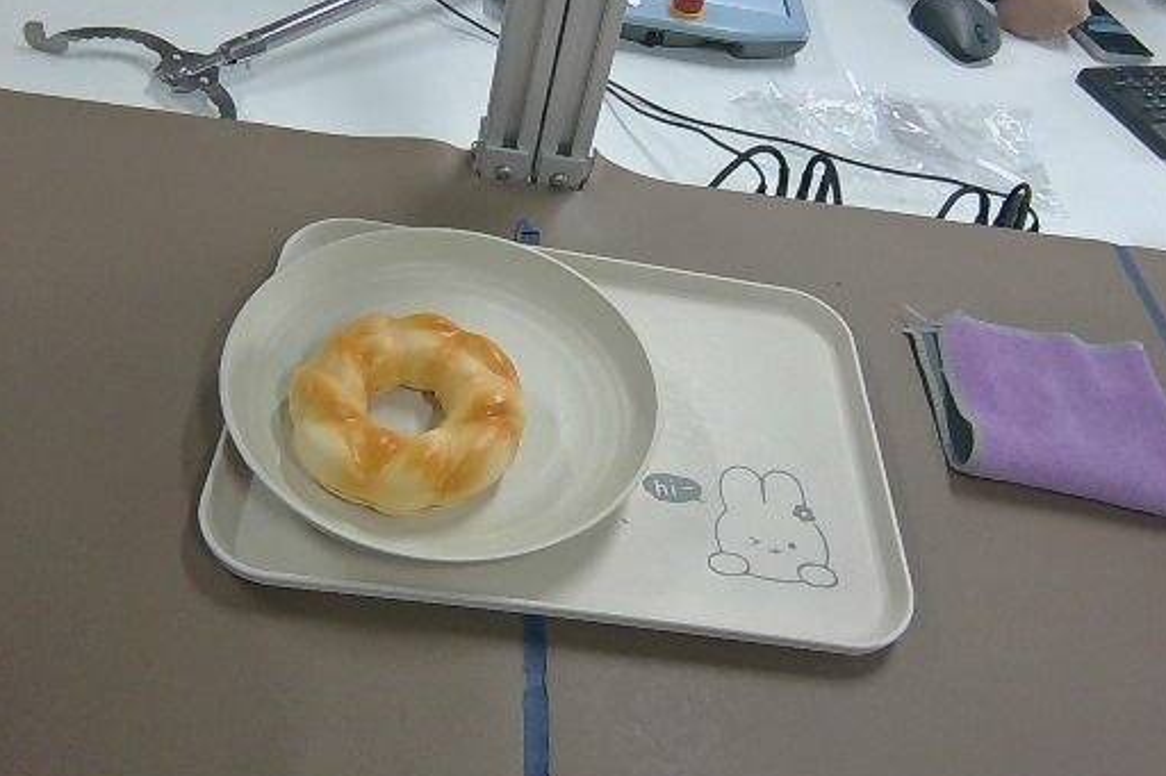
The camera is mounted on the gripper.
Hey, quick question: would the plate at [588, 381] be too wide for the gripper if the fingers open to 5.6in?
Yes.
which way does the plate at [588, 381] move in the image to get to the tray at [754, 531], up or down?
Down.
